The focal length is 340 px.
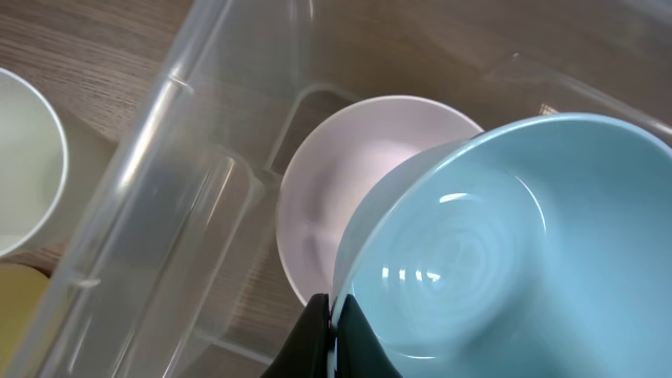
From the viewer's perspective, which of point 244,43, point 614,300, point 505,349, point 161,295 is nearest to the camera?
point 614,300

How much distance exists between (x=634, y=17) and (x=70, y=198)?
1.265 ft

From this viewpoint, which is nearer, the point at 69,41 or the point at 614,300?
the point at 614,300

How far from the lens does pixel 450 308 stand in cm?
13.8

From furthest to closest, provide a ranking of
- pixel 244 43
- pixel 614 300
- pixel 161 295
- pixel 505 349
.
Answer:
1. pixel 244 43
2. pixel 161 295
3. pixel 505 349
4. pixel 614 300

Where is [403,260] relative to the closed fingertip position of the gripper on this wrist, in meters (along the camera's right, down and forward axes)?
(0.026, -0.007, 0.034)

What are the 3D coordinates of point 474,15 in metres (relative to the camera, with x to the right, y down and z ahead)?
(0.100, -0.127, 0.245)

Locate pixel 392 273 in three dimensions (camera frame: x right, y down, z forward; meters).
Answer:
(0.021, 0.031, 0.128)

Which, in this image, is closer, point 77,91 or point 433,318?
point 433,318

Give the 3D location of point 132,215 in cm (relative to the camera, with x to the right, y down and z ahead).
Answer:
(-12.4, 1.6, 20.5)

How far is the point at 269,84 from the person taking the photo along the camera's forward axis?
22.3 centimetres

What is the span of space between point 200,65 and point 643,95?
32.3 cm

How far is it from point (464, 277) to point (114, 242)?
19.6cm

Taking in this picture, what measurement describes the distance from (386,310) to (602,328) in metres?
0.08

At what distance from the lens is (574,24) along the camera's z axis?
0.837ft

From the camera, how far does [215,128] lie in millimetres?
216

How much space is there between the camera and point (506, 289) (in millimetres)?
139

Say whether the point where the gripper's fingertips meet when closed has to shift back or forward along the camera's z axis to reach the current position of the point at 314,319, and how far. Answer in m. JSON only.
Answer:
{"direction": "back", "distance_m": 0.019}

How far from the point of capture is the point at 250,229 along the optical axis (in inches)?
8.36

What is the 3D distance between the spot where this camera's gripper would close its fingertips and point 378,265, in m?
0.04

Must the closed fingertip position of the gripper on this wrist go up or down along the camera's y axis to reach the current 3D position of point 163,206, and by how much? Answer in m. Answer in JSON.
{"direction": "up", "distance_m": 0.024}

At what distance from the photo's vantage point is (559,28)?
25.3 centimetres

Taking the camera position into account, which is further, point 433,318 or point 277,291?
point 277,291

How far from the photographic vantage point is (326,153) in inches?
6.60

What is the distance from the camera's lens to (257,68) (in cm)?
22.3

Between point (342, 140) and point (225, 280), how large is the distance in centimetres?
11.5
